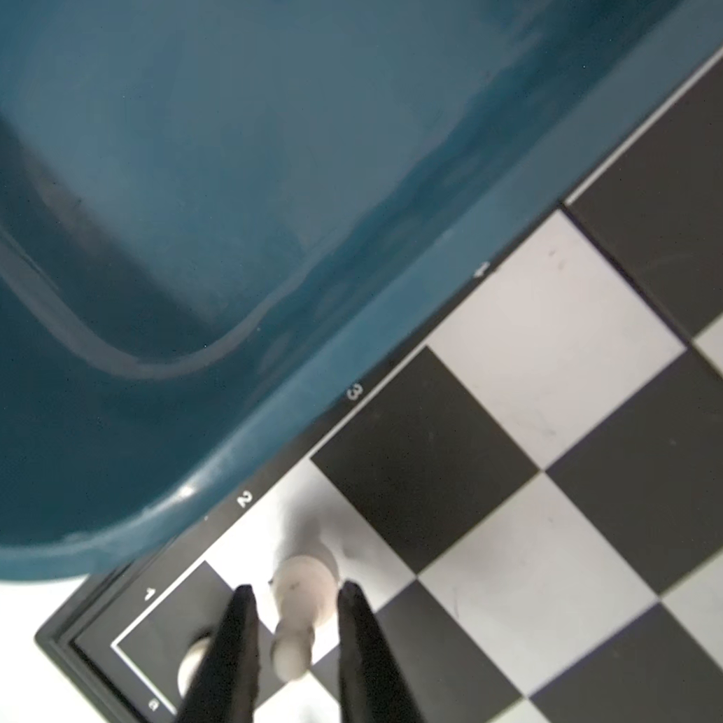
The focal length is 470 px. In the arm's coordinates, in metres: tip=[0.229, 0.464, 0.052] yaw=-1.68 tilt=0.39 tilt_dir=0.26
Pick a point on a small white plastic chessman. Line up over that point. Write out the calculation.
Small white plastic chessman: at (303, 578)
Spot straight below the gripper: (289, 598)
Offset right in the image ≈ 0.002 m
Offset up in the image ≈ -0.001 m
Image right, in the arm's axes = (cos(yaw), sin(yaw)) = (cos(-1.68), sin(-1.68)) = (-0.109, -0.994)
Image up, in the arm's axes = (-sin(yaw), cos(yaw)) = (0.994, -0.109)
Move = offset right * image right + offset up * image up = 0.002 * (-0.109, -0.994) + (-0.001) * (0.994, -0.109) = (-0.001, -0.002) m
Target = tip + move = (0.229, 0.464) + (-0.001, -0.002) = (0.228, 0.462) m
Length of the move = sqrt((-0.001)^2 + (-0.002)^2) = 0.002 m
Lined up already (within 0.02 m)? 0.002 < 0.02, so yes
